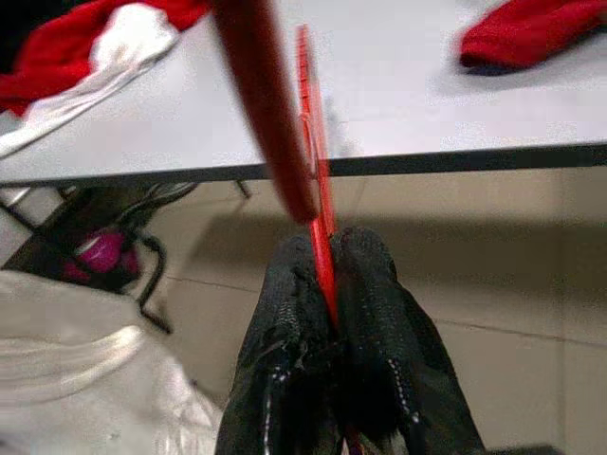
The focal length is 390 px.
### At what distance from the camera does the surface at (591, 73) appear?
20.7 centimetres.

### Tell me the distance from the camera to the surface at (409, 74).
27.1 centimetres.

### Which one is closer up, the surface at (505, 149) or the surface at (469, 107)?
The surface at (505, 149).

